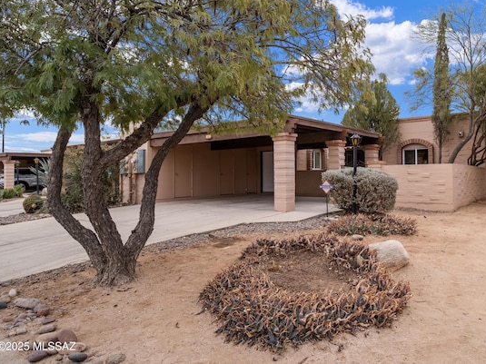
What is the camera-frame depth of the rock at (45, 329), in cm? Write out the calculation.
Edges: (36, 331), (57, 326)
Physical size parallel to the image plane ~ 17.0 cm
Size in pixels = sqrt((57 - 36)**2 + (331 - 326)**2) = 22 px
Focal length ~ 340 px
Distance from the camera = focal length * physical size / size in pixels = 340 * 17.0 / 22 = 262.7 cm
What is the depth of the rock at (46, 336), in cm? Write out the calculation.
Edges: (35, 340), (57, 335)
Physical size parallel to the image plane ~ 17.0 cm
Size in pixels = sqrt((57 - 35)**2 + (340 - 335)**2) = 23 px
Distance from the camera = focal length * physical size / size in pixels = 340 * 17.0 / 23 = 251.3 cm
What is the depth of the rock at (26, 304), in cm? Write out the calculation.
Edges: (13, 301), (40, 303)
Physical size parallel to the image plane ~ 25.1 cm
Size in pixels = sqrt((40 - 13)**2 + (303 - 301)**2) = 27 px
Distance from the camera = focal length * physical size / size in pixels = 340 * 25.1 / 27 = 316.1 cm
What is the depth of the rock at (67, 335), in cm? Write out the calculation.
Edges: (56, 336), (77, 336)
Physical size parallel to the image plane ~ 15.2 cm
Size in pixels = 77 - 56 = 21 px
Distance from the camera = focal length * physical size / size in pixels = 340 * 15.2 / 21 = 246.1 cm
